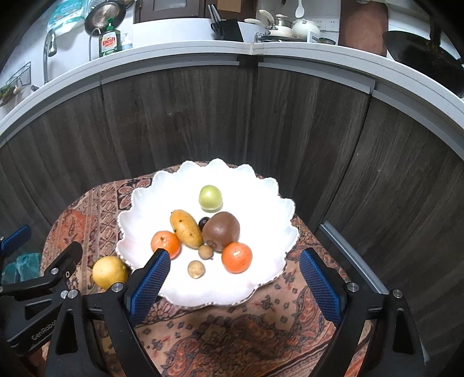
Next: overall length of the mango at x=186, y=228. Answer in a sentence.

The longest visible dimension of the mango at x=186, y=228 is 74 mm.

Of the white scalloped bowl at x=261, y=278 and the kiwi at x=221, y=230, which one is farther from the camera? Answer in a sentence.

Of the kiwi at x=221, y=230 and the white scalloped bowl at x=261, y=278, the one sitting further away is the kiwi.

Hey, how wide's the mango at x=186, y=228? Answer in a sentence.

The mango at x=186, y=228 measures 39 mm across.

the small round table at x=232, y=342 vs the mango at x=186, y=228, which is further away
Answer in a sentence.

Out of the small round table at x=232, y=342 and the mango at x=186, y=228, the one further from the camera is the mango.

Need the closer of the yellow lemon at x=109, y=272 and the green apple at x=211, y=197 to the camera. Answer in a sentence.

Of the yellow lemon at x=109, y=272 and the green apple at x=211, y=197, the shallower in depth is the yellow lemon.

Grasp planning: width of the green apple at x=211, y=197? Answer in a sentence.

Side to side, the width of the green apple at x=211, y=197 is about 45 mm.

